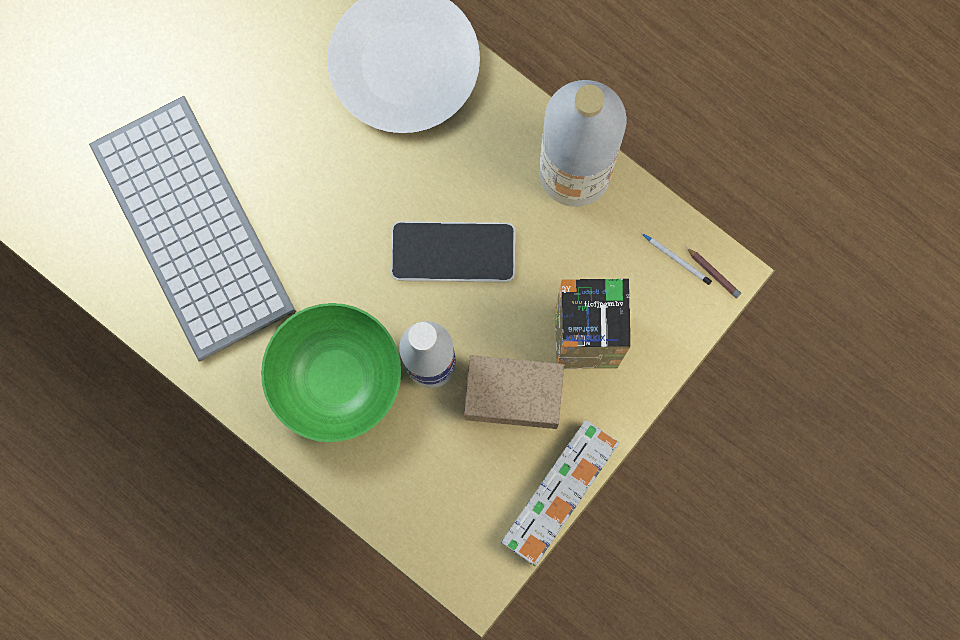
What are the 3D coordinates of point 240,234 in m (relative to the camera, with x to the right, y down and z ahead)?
(-0.288, -0.103, 1.954)

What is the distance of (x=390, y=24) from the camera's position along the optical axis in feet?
6.58

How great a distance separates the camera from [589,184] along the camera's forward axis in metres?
1.86

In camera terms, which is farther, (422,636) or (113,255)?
(422,636)

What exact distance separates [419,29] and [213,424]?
0.93m

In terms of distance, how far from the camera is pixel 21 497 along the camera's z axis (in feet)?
8.72

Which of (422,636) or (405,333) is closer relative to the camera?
(405,333)

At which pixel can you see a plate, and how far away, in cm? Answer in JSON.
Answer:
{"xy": [403, 62], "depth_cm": 199.8}

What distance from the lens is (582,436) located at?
189.1cm

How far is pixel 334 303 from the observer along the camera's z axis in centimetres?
190.1

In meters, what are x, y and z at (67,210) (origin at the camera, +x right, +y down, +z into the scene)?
(-0.501, -0.133, 1.978)

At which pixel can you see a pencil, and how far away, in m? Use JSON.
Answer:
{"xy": [714, 273], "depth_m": 1.949}

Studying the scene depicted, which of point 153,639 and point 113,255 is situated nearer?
point 113,255

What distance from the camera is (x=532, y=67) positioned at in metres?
2.76

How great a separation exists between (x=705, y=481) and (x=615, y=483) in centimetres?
14.6

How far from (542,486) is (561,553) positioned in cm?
77.6

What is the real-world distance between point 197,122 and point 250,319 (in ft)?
0.83

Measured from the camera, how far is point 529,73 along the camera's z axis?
2755mm

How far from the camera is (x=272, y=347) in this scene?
190.5 centimetres
